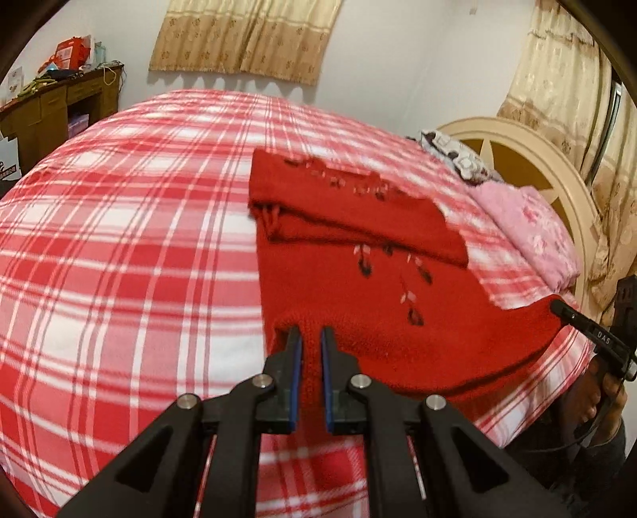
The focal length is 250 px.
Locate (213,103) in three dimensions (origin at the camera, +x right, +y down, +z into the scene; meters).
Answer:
(-0.379, -0.653, 0.722)

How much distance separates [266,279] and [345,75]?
2245 mm

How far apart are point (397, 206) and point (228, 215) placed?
307mm

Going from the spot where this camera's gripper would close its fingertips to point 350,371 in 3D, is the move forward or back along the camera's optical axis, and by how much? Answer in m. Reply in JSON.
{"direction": "back", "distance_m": 0.045}

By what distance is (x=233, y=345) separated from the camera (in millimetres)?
179

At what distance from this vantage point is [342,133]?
31.70 inches

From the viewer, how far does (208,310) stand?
0.191 m

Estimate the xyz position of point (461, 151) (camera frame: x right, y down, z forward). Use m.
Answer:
(0.815, -0.653, 1.021)

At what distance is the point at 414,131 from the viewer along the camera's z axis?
5.912 feet

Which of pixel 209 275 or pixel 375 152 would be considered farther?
pixel 375 152

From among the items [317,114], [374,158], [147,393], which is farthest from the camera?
[317,114]

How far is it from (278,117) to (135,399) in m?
0.870

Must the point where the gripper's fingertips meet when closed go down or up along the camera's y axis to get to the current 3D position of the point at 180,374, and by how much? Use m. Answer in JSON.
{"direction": "down", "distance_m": 0.041}

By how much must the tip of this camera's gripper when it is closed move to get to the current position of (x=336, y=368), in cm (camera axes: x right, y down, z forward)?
(1.0, 0.2, -4.3)

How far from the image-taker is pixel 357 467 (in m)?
0.136

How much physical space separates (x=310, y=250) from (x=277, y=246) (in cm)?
3.8

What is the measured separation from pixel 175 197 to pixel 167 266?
0.409 ft

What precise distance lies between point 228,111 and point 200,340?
0.785 meters

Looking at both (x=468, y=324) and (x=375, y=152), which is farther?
(x=375, y=152)

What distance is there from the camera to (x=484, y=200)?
76.1cm

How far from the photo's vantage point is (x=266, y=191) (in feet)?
0.973

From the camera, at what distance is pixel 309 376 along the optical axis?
4.45 inches

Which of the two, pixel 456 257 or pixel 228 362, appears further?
pixel 456 257

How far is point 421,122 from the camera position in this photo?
1696 mm

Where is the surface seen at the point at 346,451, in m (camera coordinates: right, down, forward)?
(0.026, 0.135, 0.145)

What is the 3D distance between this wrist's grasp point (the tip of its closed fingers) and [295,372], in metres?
0.046

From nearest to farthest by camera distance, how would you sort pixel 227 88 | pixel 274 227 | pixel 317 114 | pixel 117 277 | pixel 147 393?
pixel 147 393 → pixel 117 277 → pixel 274 227 → pixel 317 114 → pixel 227 88
